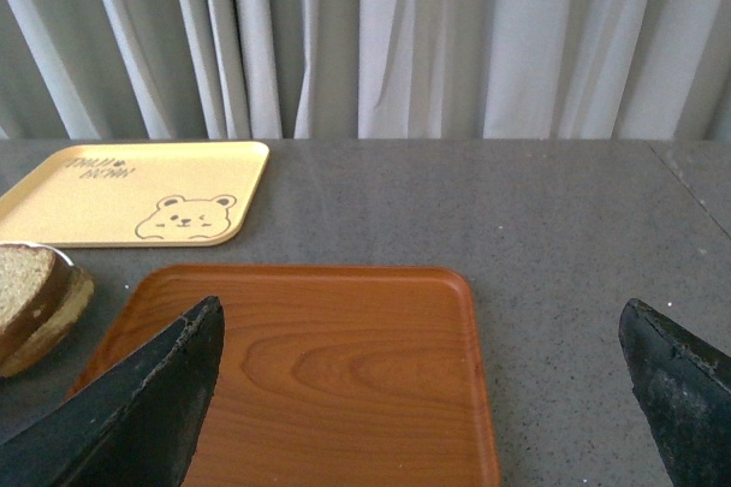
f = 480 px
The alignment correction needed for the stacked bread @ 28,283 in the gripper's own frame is 27.1 cm left and 15.7 cm down.
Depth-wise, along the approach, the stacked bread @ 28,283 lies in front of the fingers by 19.7 cm.
